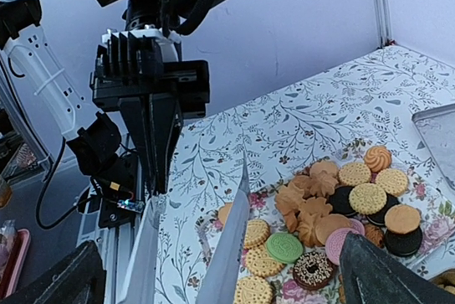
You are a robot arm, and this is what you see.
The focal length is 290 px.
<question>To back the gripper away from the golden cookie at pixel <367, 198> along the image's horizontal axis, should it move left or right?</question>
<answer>Left</answer>
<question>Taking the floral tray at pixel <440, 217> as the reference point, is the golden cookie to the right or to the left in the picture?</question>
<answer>Left</answer>
